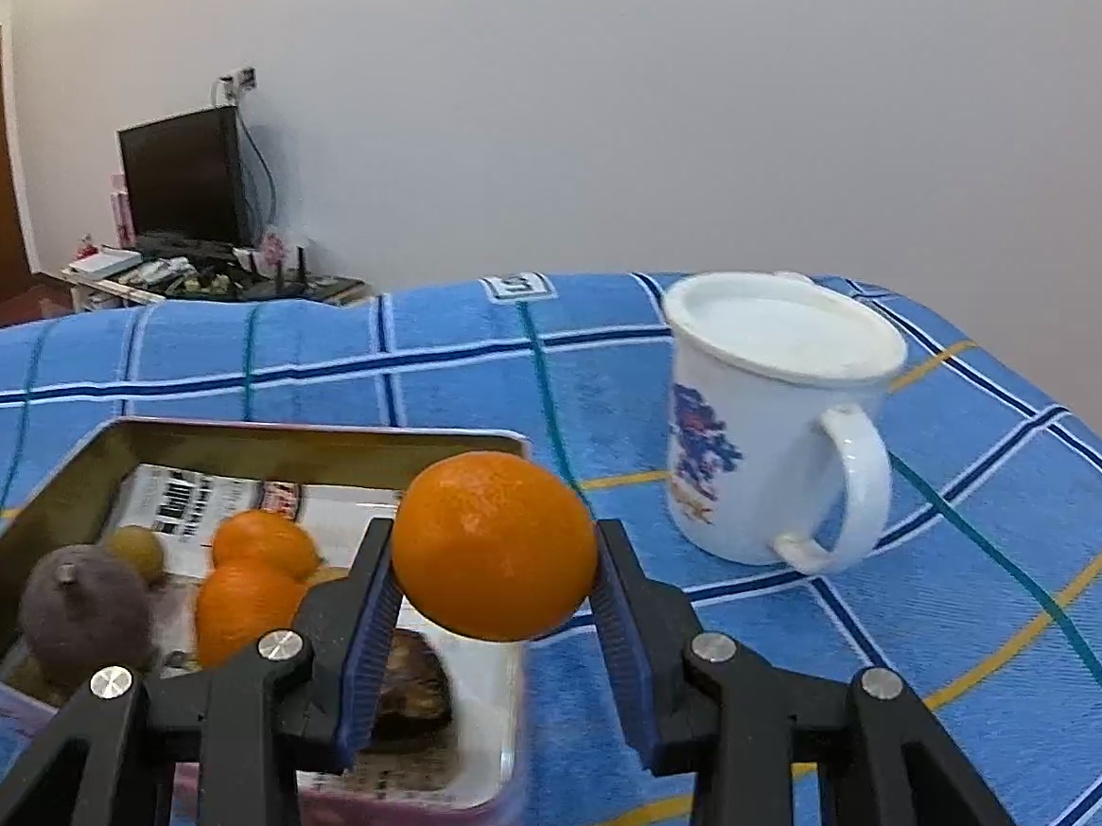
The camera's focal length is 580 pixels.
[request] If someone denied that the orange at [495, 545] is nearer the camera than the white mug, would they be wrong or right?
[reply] wrong
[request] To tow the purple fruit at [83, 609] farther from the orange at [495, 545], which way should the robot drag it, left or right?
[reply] left
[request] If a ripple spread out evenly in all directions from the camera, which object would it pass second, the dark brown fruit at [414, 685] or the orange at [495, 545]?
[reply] the dark brown fruit
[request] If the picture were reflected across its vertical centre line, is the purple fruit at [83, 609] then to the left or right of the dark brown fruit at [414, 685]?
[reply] right
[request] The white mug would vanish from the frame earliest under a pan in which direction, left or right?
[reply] left
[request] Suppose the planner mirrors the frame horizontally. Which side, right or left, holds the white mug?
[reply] left
